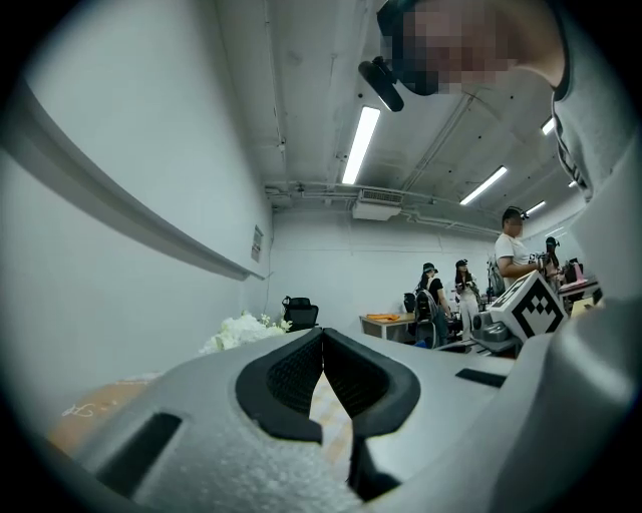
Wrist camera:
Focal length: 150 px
Question: Would you say pixel x=206, y=134 sits under 1 foot away from the camera?
Answer: No.

Question: Who is nearer to the camera, pixel x=363, y=189 or pixel x=442, y=250?
Answer: Pixel x=363, y=189.

Question: Please determine how far apart pixel x=206, y=134 and pixel x=442, y=250 are. Give it in feet.
Answer: 16.6 feet.

Question: i need the depth for pixel x=418, y=204
Give it in feet.
Answer: 10.2 feet.

Question: Could you estimate how far pixel x=273, y=179 is from the camera (feet)?
Answer: 8.2 feet.

